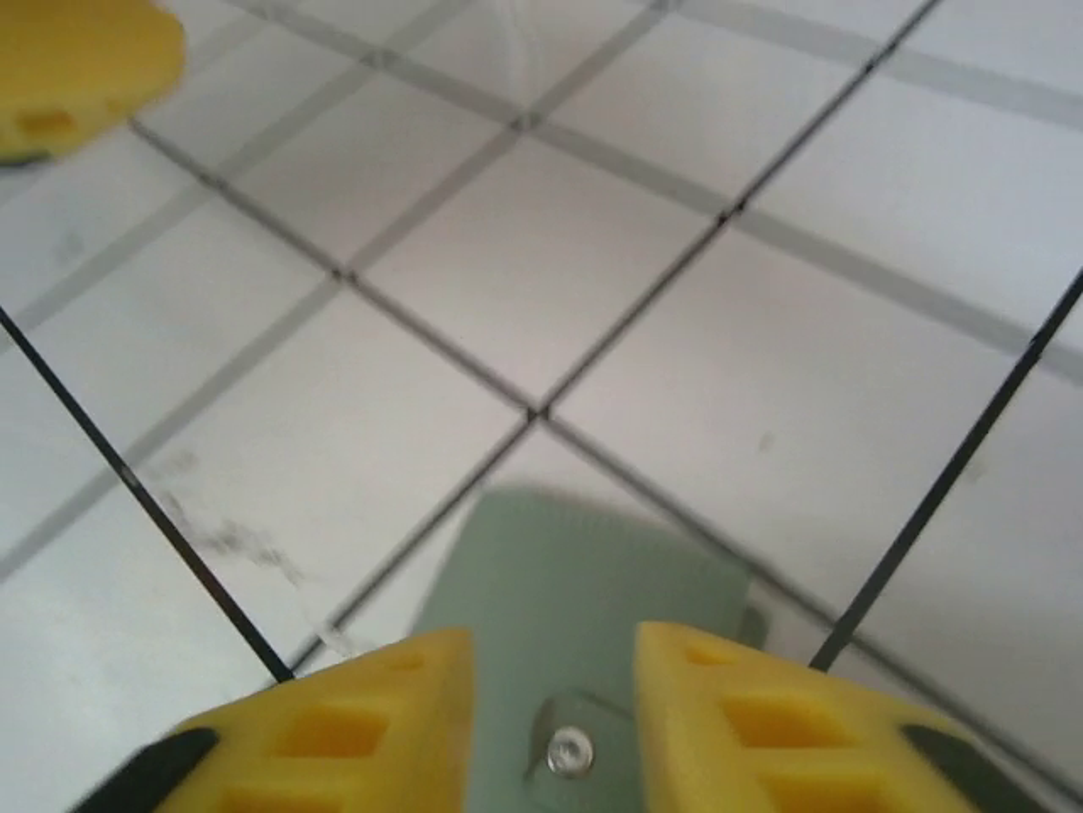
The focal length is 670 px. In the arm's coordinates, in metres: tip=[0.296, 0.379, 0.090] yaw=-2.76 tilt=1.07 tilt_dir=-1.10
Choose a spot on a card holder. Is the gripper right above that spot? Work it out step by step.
Card holder: pixel (576, 568)
Spot straight below the gripper: (608, 740)
Offset right in the picture: about -0.006 m
Offset up in the picture: about 0.040 m
Picture right, in the arm's axes = (cos(yaw), sin(yaw)) = (cos(-2.76), sin(-2.76)) = (-0.928, -0.372)
Picture up, in the arm's axes = (-sin(yaw), cos(yaw)) = (0.372, -0.928)
Move = offset right * picture right + offset up * picture up = -0.006 * (-0.928, -0.372) + 0.040 * (0.372, -0.928) = (0.020, -0.035) m
Goal = tip + move = (0.296, 0.379) + (0.020, -0.035) = (0.316, 0.344) m
Length of the move = sqrt(0.020^2 + (-0.035)^2) = 0.040 m
Lined up (within 0.02 m)? 0.040 >= 0.02, so no
